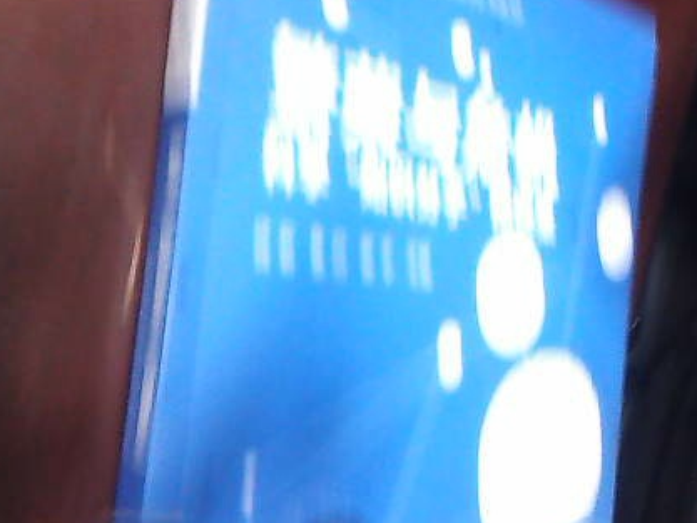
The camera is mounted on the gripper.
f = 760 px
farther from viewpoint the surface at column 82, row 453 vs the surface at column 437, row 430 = the surface at column 437, row 430
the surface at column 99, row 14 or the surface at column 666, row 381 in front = the surface at column 99, row 14
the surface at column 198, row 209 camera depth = 17.1 cm
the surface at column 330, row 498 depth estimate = 19.2 cm
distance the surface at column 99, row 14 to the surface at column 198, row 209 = 5.0 cm
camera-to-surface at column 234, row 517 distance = 17.7 cm
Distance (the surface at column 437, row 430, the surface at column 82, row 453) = 9.1 cm
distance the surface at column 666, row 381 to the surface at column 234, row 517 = 96.5 cm
